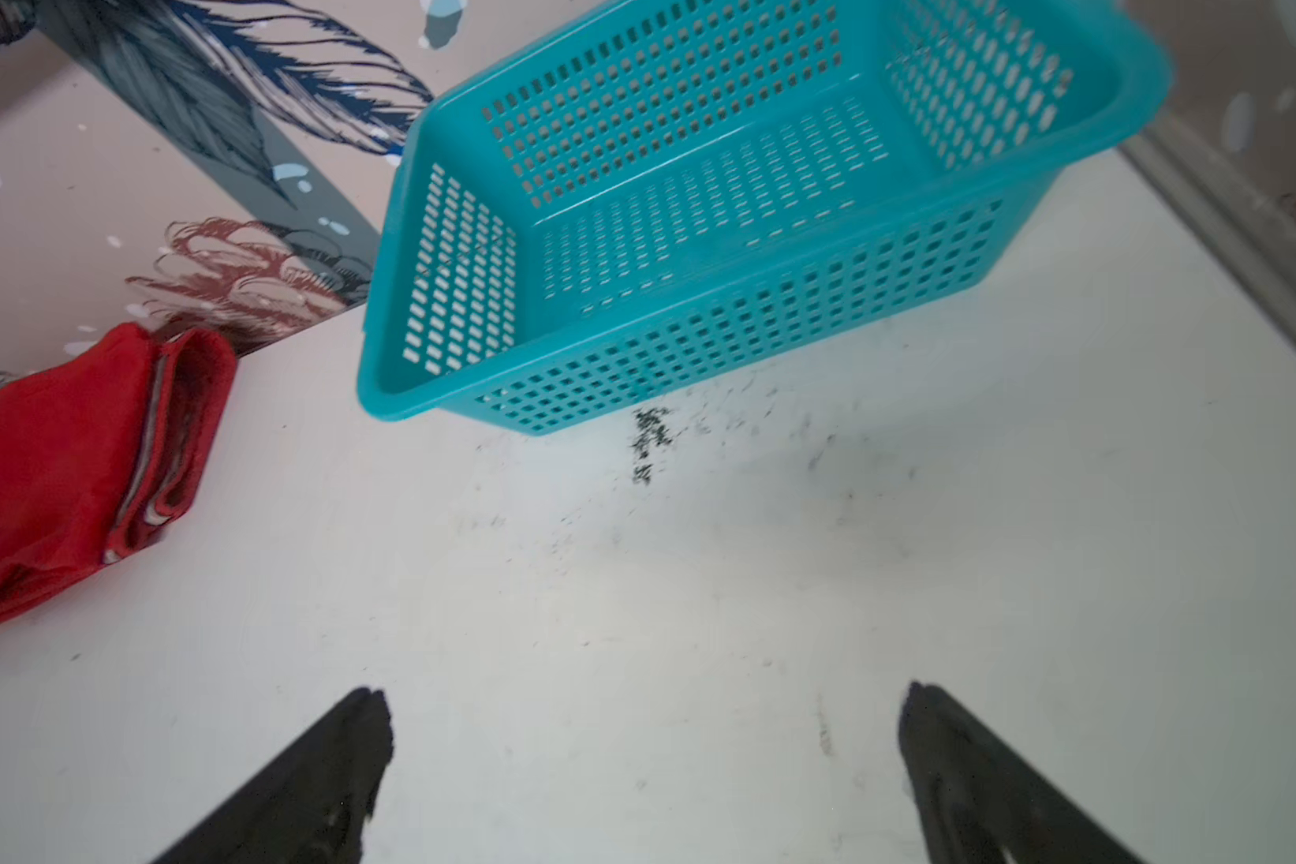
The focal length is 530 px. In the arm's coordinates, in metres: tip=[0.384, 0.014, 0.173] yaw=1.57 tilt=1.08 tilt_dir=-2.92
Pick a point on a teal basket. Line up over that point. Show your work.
Teal basket: pixel (763, 158)
Where the gripper would land: (792, 746)
Offset right in the image ≈ 0.034 m, ignoring height (the point only appears left of the landing spot because of the viewpoint)
Offset up in the image ≈ 0.339 m
Image right, in the arm's axes = (cos(yaw), sin(yaw)) = (cos(1.57), sin(1.57)) = (0.001, 1.000)
Image up, in the arm's axes = (-sin(yaw), cos(yaw)) = (-1.000, 0.001)
Move = offset right × image right + offset up × image up = 0.034 × (0.001, 1.000) + 0.339 × (-1.000, 0.001) = (-0.339, 0.034) m
New position = tip + move = (0.384, 0.014) + (-0.339, 0.034) = (0.045, 0.048) m
Length of the move = √((-0.339)² + 0.034²) = 0.341 m
Lined up to begin with (within 0.02 m)? 0.341 ≥ 0.02, so no
